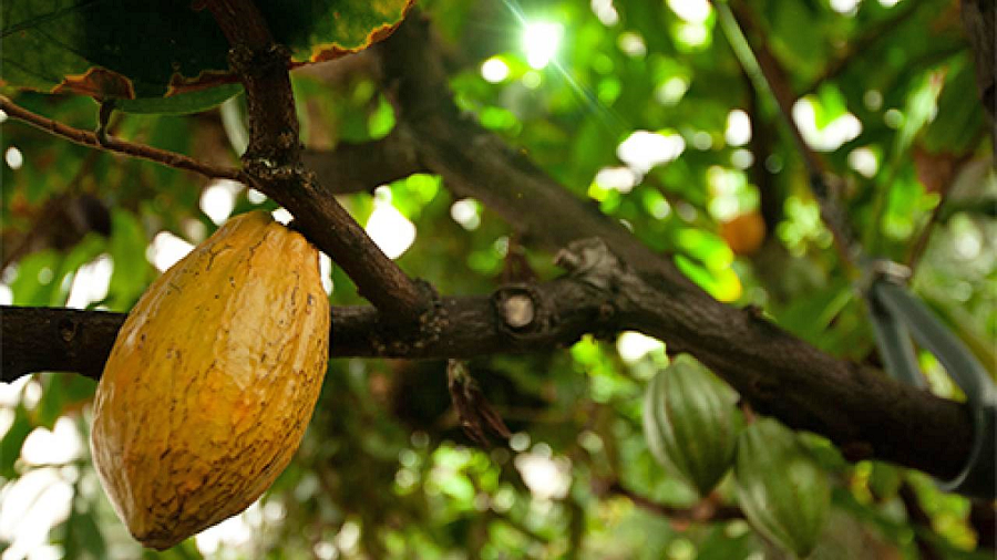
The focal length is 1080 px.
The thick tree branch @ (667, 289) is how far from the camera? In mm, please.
approx. 728 mm

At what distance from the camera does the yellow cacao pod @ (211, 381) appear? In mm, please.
approx. 517 mm

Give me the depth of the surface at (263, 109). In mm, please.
approx. 535 mm

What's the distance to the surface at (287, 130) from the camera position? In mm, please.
approx. 537 mm

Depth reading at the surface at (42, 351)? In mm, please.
approx. 560 mm

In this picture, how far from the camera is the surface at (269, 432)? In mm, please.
approx. 527 mm

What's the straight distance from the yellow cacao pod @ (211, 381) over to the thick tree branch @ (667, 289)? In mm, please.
approx. 332 mm

